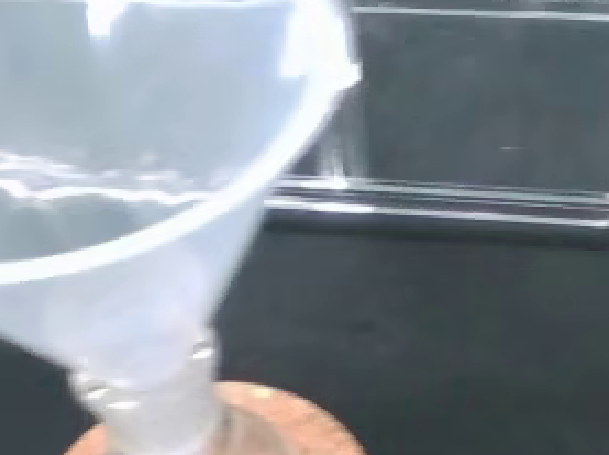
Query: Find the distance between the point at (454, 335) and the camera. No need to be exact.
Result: Its depth is about 0.36 metres.
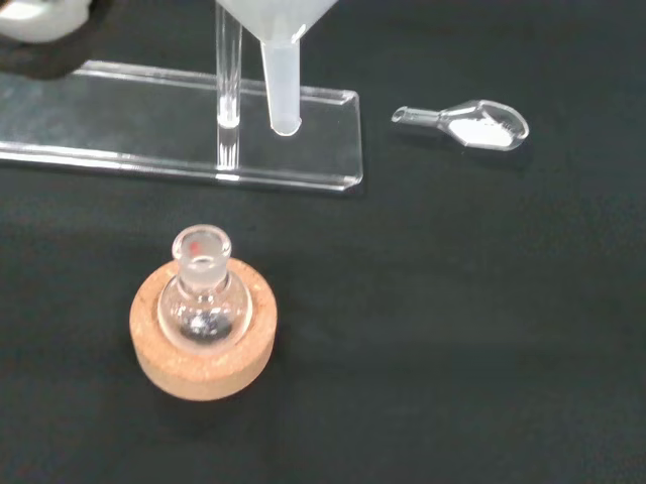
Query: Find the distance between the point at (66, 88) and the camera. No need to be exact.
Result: Its depth is about 0.45 metres.
